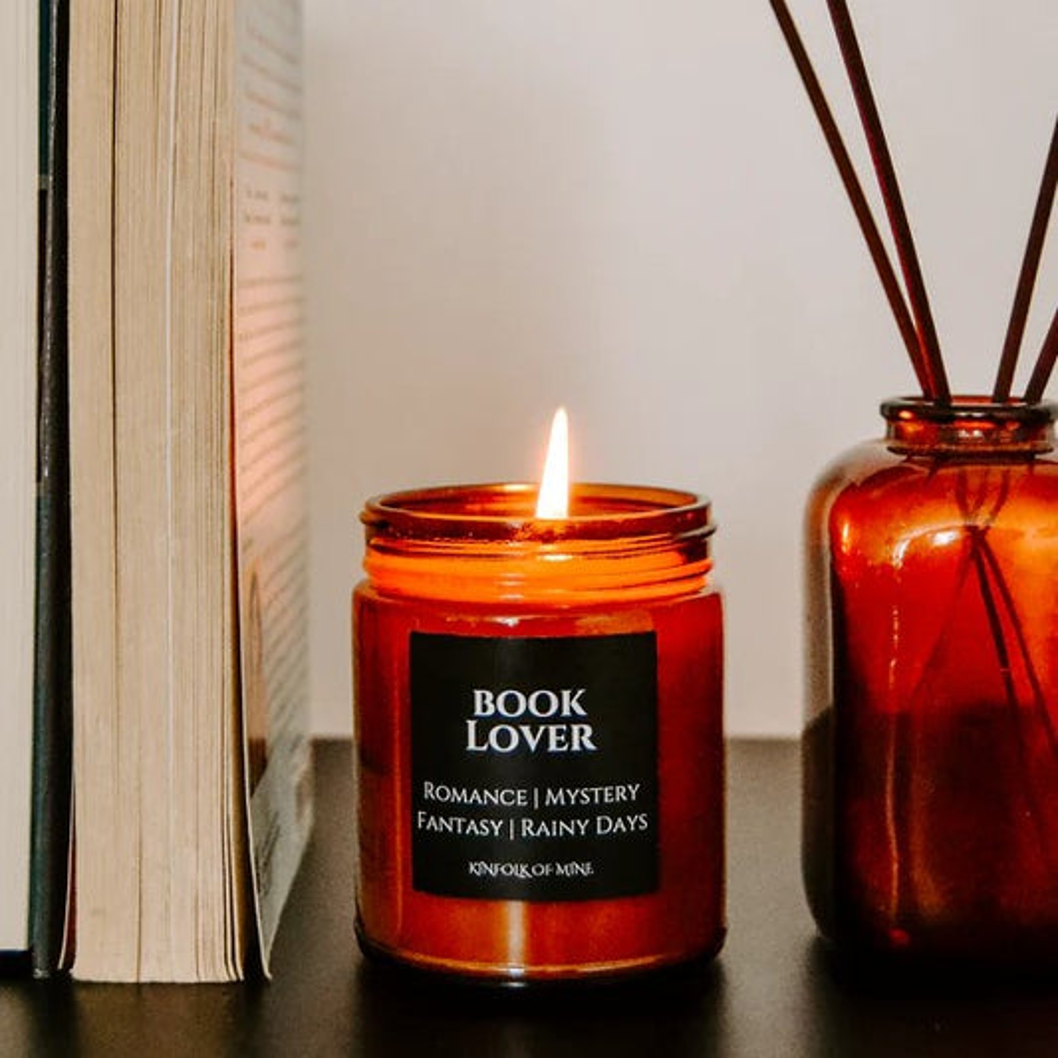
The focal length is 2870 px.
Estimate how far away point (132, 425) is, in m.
0.55
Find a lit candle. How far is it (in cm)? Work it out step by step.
Position in the image: (540, 729)
Edges: (540, 979), (560, 415)
Size in pixels = √((560 − 540)² + (979 − 415)²) = 564 px
Physical size ≈ 10.9 cm
Distance from the camera = focal length × physical size ÷ size in pixels = 2870 × 10.9 ÷ 564 = 55.5 cm
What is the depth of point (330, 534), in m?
0.76
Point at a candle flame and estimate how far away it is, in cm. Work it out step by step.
Position in the image: (556, 471)
Edges: (550, 517), (562, 407)
Size in pixels = √((562 − 550)² + (517 − 407)²) = 111 px
Physical size ≈ 2.2 cm
Distance from the camera = focal length × physical size ÷ size in pixels = 2870 × 2.2 ÷ 111 = 56.9 cm
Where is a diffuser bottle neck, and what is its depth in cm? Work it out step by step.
Position in the image: (969, 427)
Edges: (886, 425), (1053, 429)
Size in pixels = √((1053 − 886)² + (429 − 425)²) = 167 px
Physical size ≈ 3.3 cm
Distance from the camera = focal length × physical size ÷ size in pixels = 2870 × 3.3 ÷ 167 = 56.7 cm
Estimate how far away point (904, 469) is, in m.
0.57
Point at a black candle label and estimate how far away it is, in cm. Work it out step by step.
Position in the image: (534, 767)
Edges: (527, 638), (540, 900)
Size in pixels = √((540 − 527)² + (900 − 638)²) = 262 px
Physical size ≈ 5.0 cm
Distance from the camera = focal length × physical size ÷ size in pixels = 2870 × 5.0 ÷ 262 = 54.8 cm
